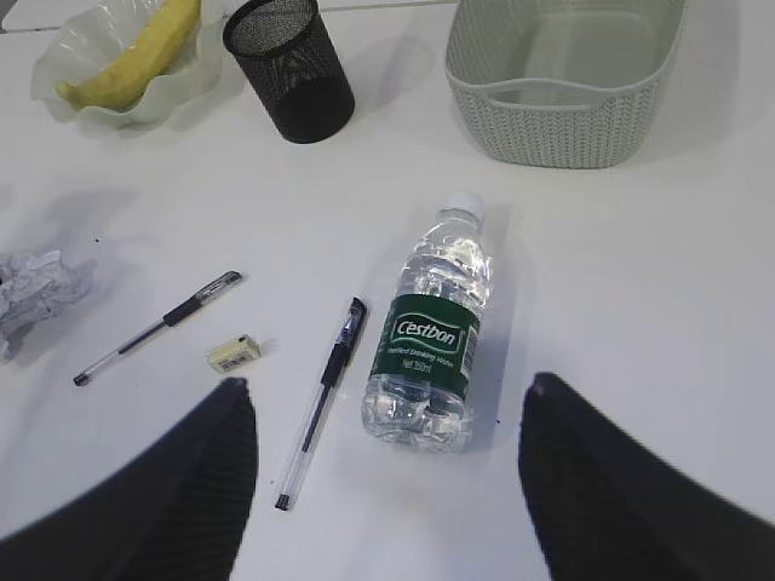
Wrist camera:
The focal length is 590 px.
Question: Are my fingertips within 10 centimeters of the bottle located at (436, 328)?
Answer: nope

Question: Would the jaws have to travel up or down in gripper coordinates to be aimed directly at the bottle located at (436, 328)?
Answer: down

